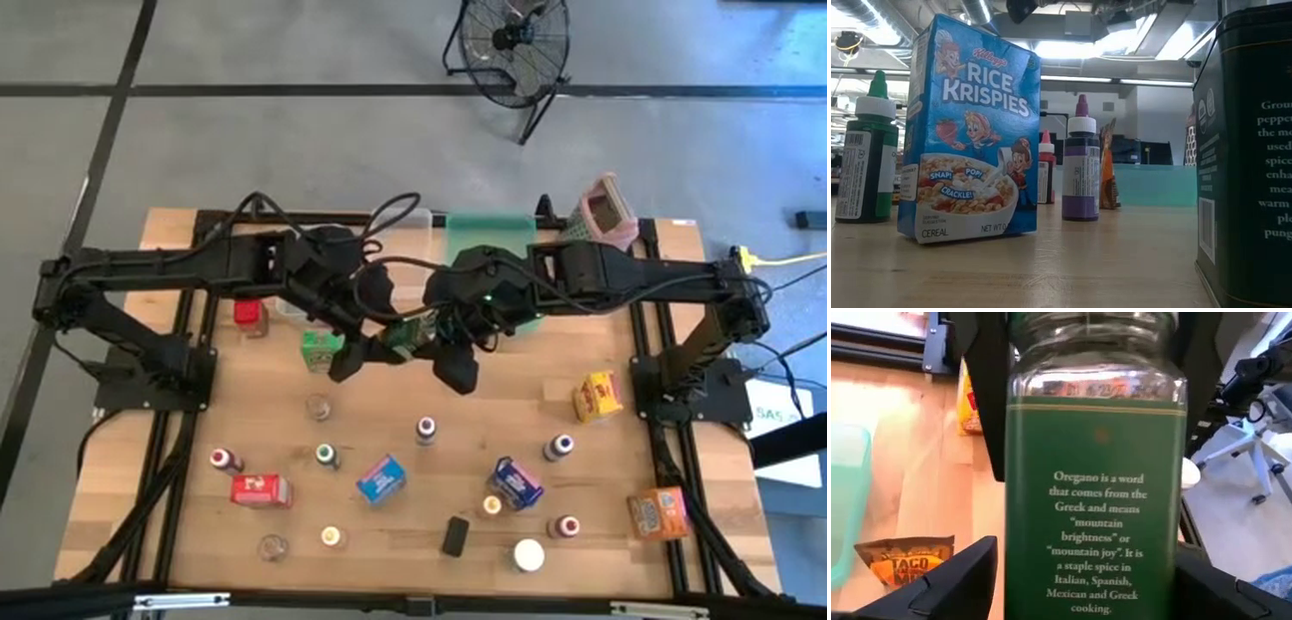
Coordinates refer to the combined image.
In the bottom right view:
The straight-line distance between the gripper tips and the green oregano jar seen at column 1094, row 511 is 3.9 centimeters.
